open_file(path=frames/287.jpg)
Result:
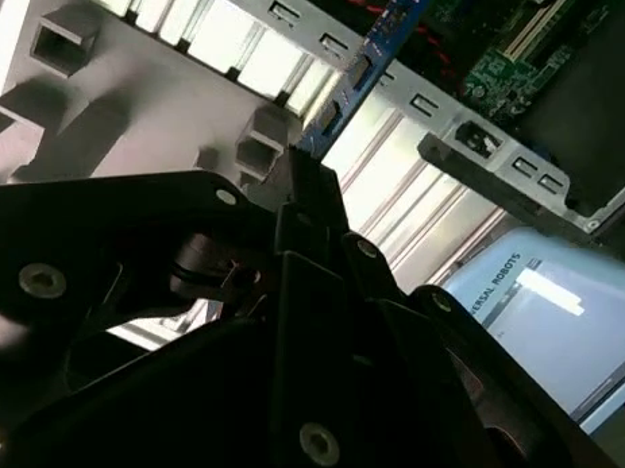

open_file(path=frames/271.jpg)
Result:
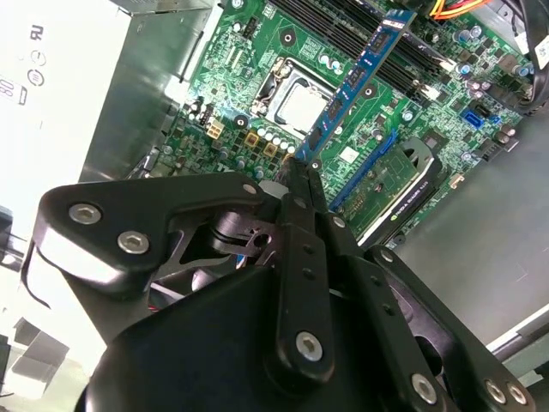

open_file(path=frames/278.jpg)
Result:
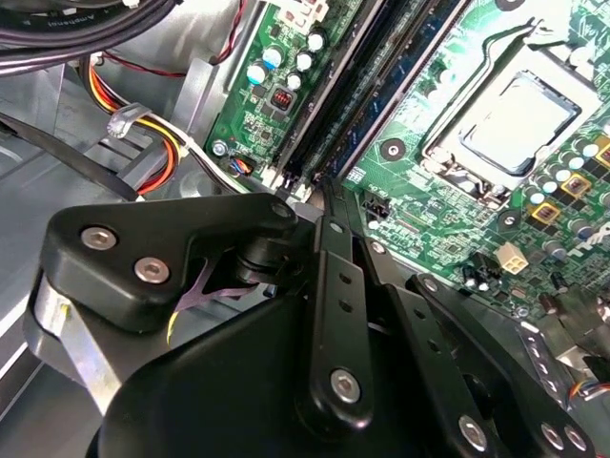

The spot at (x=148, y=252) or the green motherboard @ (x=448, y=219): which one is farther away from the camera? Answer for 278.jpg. It would be the green motherboard @ (x=448, y=219).
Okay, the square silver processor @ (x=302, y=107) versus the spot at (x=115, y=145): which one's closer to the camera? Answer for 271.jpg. Closer: the spot at (x=115, y=145)
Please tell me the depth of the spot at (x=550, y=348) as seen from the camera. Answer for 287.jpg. 48.8 cm from the camera.
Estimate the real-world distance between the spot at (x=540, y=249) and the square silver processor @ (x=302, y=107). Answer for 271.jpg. ~18.6 cm
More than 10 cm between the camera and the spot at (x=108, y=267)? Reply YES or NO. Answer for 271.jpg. NO.
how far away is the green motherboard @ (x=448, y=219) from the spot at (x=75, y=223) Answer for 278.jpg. My estimate is 17.7 cm.
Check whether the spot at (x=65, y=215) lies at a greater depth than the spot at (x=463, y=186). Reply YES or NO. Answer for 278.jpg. NO.
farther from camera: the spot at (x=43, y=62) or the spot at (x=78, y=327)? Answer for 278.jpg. The more distant is the spot at (x=43, y=62).
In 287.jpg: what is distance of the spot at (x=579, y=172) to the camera About 28.8 cm from the camera.
